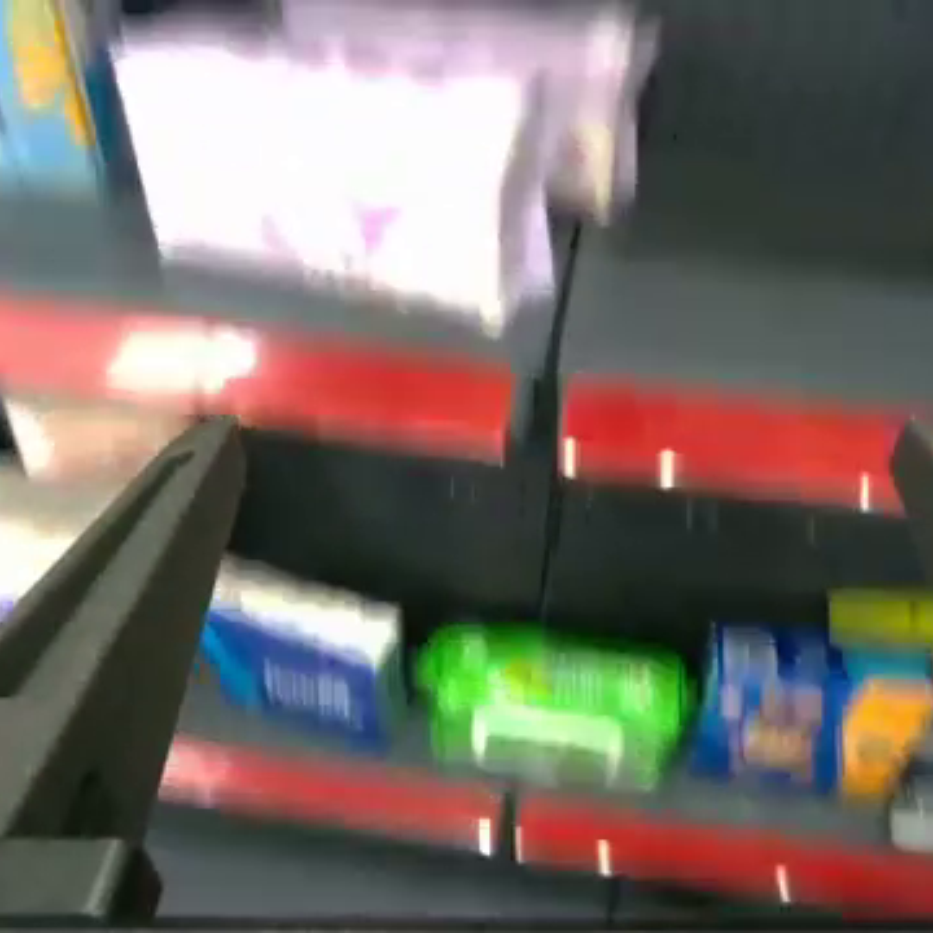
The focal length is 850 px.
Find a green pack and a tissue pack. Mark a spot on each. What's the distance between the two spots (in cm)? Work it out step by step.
Green pack: pixel (558, 711), depth ≈ 60.9 cm
Tissue pack: pixel (817, 711), depth ≈ 60.8 cm
Gap in the image plane ≈ 18.6 cm
Depth gap = 60.9 − 60.8 = 0.1 cm
Distance = √(gap in the image plane² + depth gap²) = √(18.6² + 0.1²) = 18.6 cm
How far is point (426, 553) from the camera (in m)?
0.82
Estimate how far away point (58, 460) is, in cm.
60.5
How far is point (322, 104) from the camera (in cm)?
37.6
